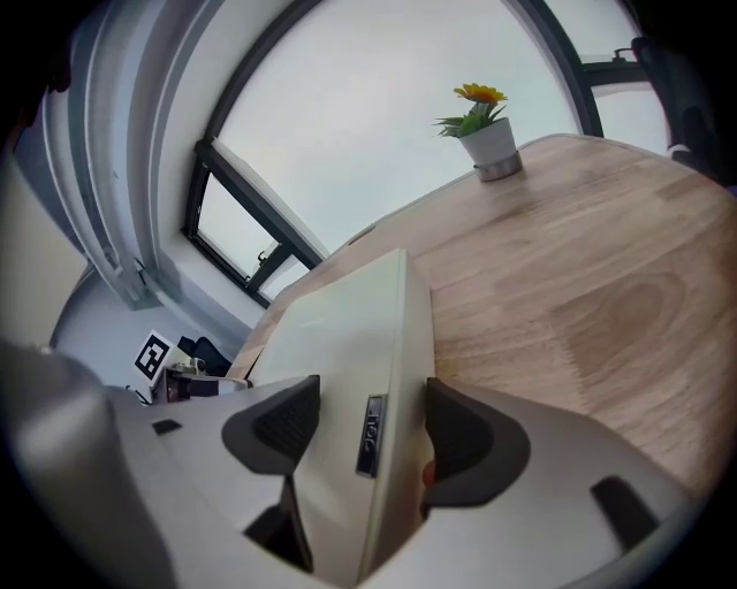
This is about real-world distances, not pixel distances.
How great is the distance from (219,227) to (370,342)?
66.17 inches

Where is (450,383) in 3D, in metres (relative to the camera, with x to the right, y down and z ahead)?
(0.041, 0.046, 0.078)

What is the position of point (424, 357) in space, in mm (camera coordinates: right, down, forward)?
(35, 42, 107)

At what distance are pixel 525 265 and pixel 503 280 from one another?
2.7cm

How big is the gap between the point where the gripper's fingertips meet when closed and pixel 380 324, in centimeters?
3.5

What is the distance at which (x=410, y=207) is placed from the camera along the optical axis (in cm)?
46.3

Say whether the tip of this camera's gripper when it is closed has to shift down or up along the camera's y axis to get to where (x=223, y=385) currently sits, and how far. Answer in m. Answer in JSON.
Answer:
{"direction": "down", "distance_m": 0.055}

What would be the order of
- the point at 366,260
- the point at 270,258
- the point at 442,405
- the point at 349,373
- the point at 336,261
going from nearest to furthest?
the point at 442,405 → the point at 349,373 → the point at 366,260 → the point at 336,261 → the point at 270,258

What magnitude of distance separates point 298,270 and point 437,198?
44.42 inches

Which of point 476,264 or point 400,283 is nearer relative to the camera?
point 400,283

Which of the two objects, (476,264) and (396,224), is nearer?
(476,264)

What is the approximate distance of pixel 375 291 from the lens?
128 mm

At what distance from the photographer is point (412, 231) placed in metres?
0.336

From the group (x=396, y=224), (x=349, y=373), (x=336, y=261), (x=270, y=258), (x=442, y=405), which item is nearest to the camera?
(x=442, y=405)

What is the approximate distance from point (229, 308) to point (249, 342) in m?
0.989

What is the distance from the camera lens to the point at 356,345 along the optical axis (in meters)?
0.111

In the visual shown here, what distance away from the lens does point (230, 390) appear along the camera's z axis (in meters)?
0.152

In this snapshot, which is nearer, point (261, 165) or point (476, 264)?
point (476, 264)

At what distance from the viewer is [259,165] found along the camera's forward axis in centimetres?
76.7

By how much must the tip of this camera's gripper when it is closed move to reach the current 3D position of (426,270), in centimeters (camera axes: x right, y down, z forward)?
(8.2, -8.2, 11.8)

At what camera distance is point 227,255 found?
52.87 inches

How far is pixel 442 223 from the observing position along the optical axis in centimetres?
28.2

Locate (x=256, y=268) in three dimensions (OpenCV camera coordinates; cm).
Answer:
(-102.0, -21.2, 138.8)

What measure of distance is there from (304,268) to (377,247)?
972 mm

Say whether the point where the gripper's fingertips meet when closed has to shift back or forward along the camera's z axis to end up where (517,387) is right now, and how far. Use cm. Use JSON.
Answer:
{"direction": "back", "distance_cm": 2.5}

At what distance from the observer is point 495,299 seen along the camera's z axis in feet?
0.437

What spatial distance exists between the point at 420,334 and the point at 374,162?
862 millimetres
